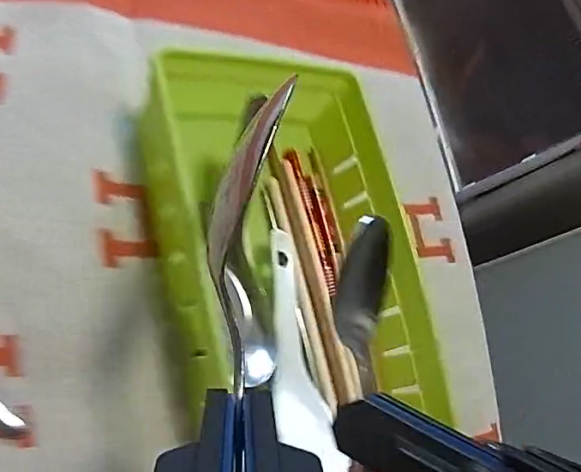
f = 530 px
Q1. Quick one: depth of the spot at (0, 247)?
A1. About 7.6 in

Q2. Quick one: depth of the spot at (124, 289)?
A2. About 8.6 in

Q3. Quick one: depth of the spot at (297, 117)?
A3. About 11.7 in

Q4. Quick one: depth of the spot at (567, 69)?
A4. About 23.8 in

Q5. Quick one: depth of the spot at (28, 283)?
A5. About 7.7 in

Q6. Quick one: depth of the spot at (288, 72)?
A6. About 10.2 in

